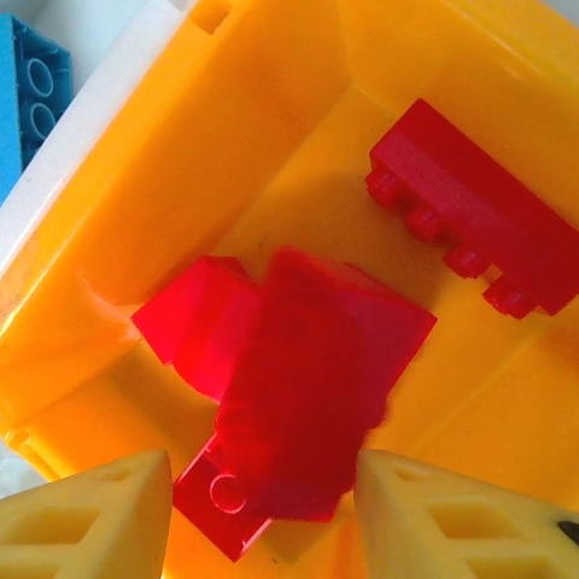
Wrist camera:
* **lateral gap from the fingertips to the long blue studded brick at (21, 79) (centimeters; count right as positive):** -8.4
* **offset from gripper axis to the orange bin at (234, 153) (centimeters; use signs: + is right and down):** (-0.7, -5.1)
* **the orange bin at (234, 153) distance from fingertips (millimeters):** 81
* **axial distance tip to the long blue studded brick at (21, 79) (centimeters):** 11.2
